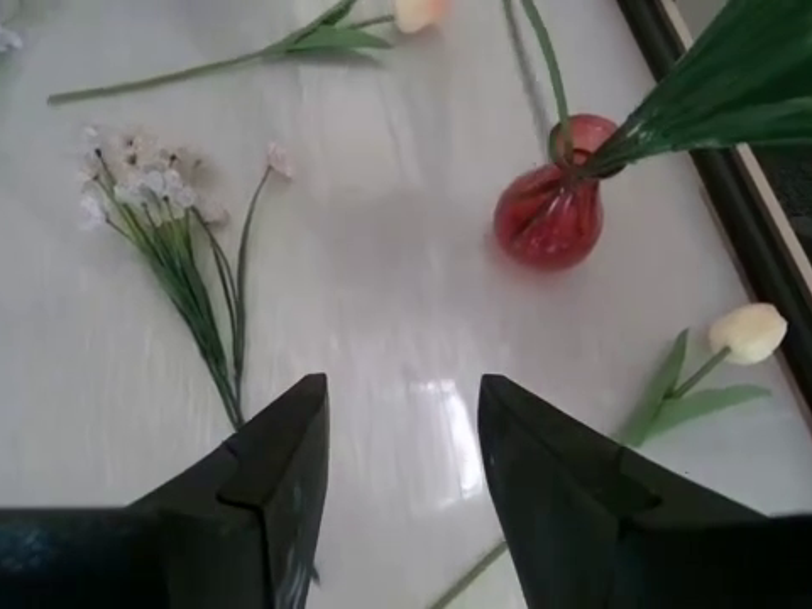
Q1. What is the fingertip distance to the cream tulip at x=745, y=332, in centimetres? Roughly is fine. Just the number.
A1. 32

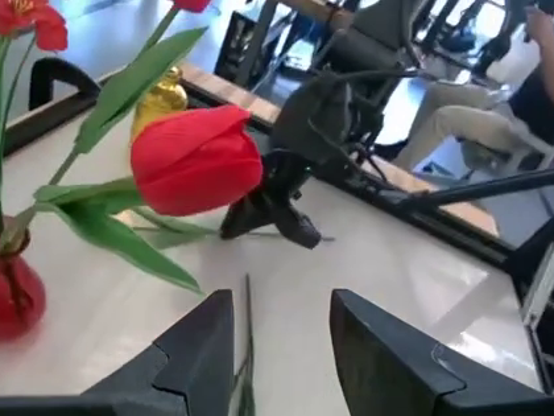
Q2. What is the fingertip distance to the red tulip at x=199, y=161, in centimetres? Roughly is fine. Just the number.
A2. 6

